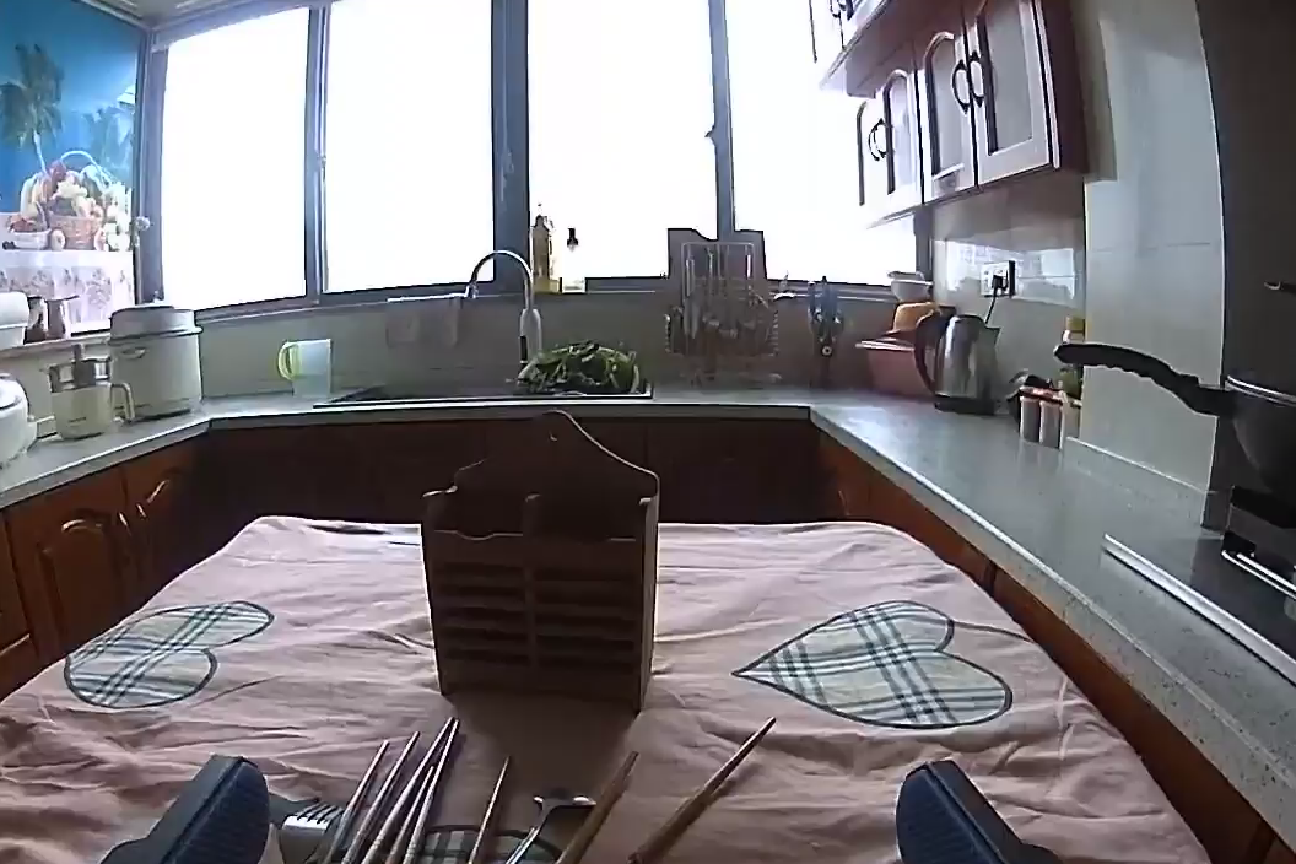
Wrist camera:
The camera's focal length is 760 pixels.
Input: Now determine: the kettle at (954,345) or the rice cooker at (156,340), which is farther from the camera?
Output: The rice cooker, by depth.
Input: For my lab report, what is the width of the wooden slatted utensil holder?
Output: 0.136 meters or so.
